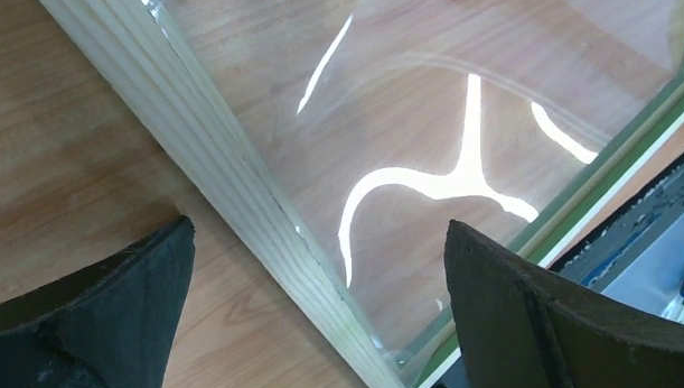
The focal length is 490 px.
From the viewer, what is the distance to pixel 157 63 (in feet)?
0.37

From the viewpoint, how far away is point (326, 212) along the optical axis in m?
0.19

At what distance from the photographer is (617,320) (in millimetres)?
80

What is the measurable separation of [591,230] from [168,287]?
405 millimetres

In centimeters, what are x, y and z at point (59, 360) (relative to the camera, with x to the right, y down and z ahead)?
(-4.3, 2.5, 7.2)

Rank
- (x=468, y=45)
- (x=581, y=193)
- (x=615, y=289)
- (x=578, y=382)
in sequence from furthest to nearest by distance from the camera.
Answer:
(x=615, y=289), (x=581, y=193), (x=468, y=45), (x=578, y=382)

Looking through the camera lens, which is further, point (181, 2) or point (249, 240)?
point (249, 240)

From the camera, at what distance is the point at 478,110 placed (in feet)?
0.72

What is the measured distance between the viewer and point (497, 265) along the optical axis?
10.9cm

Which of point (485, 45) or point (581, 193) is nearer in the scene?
point (485, 45)

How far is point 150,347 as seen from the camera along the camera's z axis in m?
0.11

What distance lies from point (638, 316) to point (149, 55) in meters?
0.11

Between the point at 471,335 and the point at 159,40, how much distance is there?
0.346ft

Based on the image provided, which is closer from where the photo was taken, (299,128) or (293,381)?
(299,128)

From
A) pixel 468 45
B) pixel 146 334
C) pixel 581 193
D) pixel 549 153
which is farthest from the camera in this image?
pixel 581 193

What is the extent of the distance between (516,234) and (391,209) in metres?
0.14

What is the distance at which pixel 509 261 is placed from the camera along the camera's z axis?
0.11 metres

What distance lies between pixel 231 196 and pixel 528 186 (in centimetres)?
20.6

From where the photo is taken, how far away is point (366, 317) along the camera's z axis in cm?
25.0

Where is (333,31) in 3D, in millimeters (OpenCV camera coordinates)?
(-3, -50, 148)

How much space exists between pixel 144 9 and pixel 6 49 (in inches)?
1.18

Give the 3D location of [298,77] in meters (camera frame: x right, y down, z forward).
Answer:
(-0.014, -0.036, 0.149)

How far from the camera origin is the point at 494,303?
0.361ft
